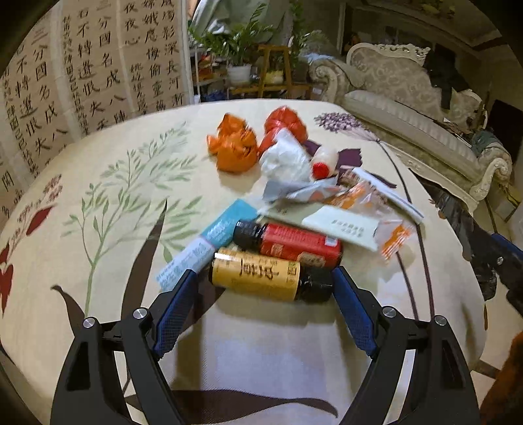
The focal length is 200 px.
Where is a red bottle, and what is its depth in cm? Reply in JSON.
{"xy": [311, 248], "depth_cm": 11.7}
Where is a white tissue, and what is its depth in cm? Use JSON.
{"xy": [286, 161], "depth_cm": 15.5}
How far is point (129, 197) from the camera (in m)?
0.175
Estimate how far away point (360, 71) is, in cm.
143.2
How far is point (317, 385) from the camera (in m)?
0.080
